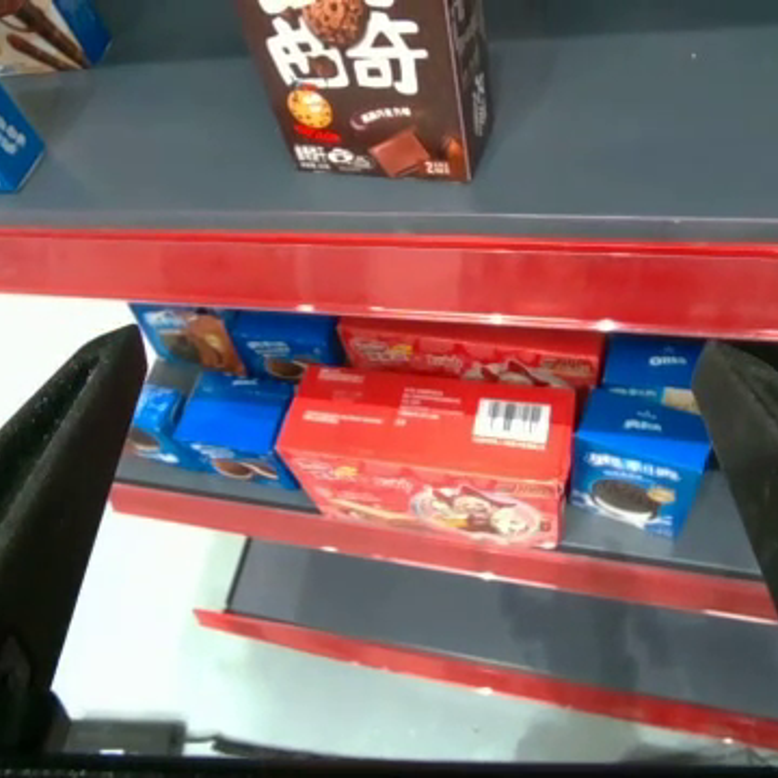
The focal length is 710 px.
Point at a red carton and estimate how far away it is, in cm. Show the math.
Pixel: (428, 454)
Edge pixels: (280, 442), (568, 470)
Size in the image = sqrt((568 - 280)^2 + (470 - 442)^2) = 289 px
Real size: about 23.7 cm
Distance from the camera = focal length * real size / size in the image = 710 * 23.7 / 289 = 58.2 cm
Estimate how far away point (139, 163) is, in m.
0.387
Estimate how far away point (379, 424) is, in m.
0.592
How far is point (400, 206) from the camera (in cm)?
32.1
